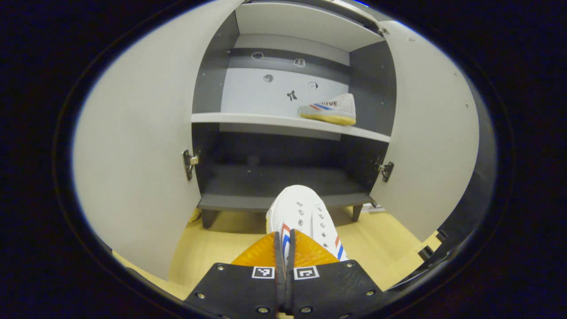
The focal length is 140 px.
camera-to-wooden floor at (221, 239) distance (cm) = 29.1
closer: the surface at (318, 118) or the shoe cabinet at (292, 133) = surface at (318, 118)
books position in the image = not visible
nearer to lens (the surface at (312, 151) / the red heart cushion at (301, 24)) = not in frame
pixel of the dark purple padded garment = not in this picture
